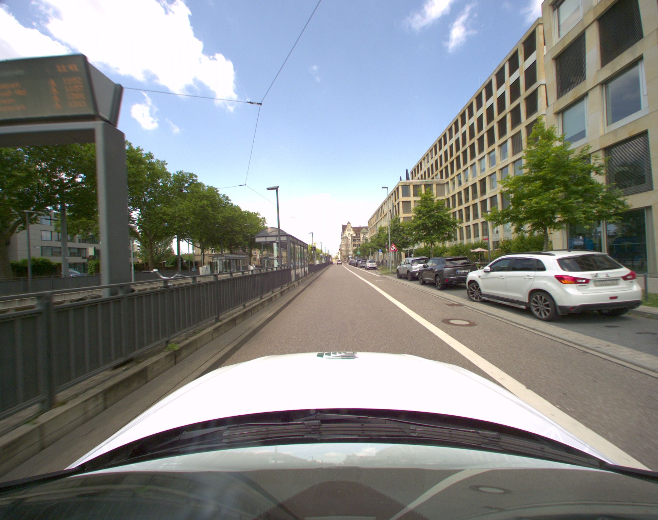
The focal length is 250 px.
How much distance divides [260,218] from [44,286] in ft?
214

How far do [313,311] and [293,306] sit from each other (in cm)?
113

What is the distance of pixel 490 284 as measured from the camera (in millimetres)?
7663

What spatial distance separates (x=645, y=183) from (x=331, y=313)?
17492 millimetres

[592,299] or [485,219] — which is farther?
[485,219]

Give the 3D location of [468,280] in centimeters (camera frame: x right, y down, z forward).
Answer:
(482, 78, 883)

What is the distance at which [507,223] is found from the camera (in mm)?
11279

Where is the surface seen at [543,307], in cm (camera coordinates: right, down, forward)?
(494, 113, 578)

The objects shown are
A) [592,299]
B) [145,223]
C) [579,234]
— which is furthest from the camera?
[145,223]

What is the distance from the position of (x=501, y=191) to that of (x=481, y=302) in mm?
5579

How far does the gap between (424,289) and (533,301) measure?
615cm

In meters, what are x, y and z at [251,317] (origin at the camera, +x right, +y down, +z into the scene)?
(-2.03, 1.42, 6.07)

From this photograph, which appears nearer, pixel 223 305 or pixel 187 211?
pixel 223 305

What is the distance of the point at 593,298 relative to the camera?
16.9ft

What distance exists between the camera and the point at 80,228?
32.2 metres

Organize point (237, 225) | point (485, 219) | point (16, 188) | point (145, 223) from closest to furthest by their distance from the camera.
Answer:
point (485, 219), point (16, 188), point (145, 223), point (237, 225)

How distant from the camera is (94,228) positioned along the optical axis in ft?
118

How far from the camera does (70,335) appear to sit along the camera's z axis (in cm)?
220

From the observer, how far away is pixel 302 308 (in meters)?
7.84

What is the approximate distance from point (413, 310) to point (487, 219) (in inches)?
273

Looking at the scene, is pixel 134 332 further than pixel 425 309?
No

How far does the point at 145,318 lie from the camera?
314 cm

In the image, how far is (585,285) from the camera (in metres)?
5.24
